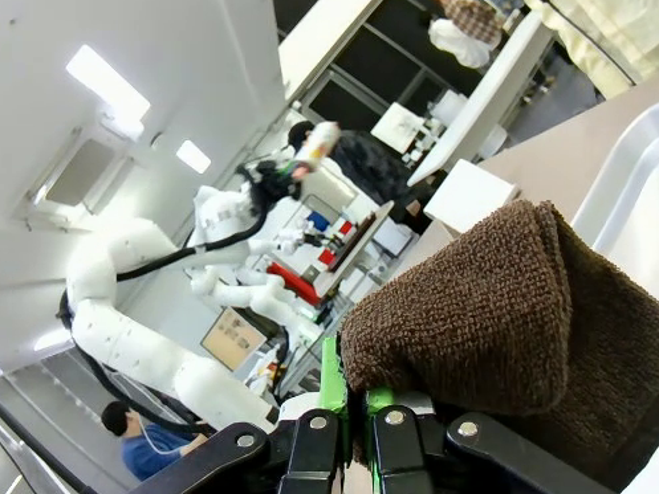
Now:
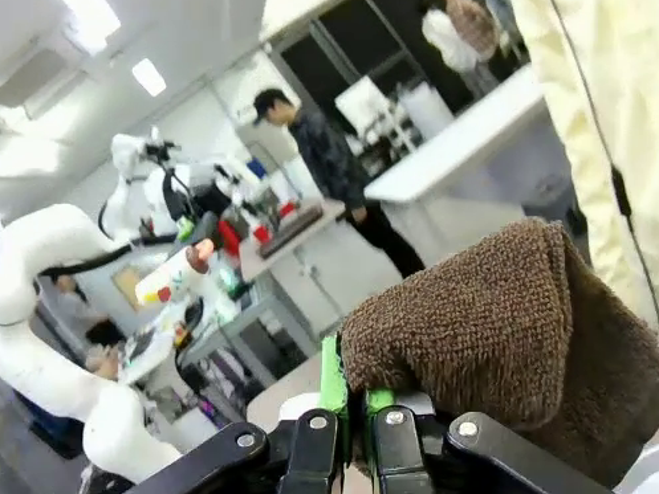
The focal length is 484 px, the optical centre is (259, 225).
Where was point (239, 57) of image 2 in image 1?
[272, 121]
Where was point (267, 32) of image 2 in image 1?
[291, 90]
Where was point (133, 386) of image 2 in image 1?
hidden
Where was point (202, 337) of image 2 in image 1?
[292, 362]
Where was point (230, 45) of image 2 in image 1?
[260, 109]
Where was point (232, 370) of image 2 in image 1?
hidden
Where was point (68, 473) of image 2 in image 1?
out of view
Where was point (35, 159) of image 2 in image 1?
hidden
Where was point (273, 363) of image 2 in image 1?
hidden
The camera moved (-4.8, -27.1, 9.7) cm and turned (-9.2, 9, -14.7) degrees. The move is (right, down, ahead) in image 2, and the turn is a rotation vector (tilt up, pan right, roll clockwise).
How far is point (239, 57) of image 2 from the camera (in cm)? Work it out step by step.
Same point in image 1: (272, 121)
Lens distortion: too large to triangulate
Estimated depth ~ 580.9 cm
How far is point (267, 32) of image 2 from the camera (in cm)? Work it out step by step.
Same point in image 1: (291, 90)
Lens distortion: too large to triangulate
Estimated depth ~ 565.0 cm
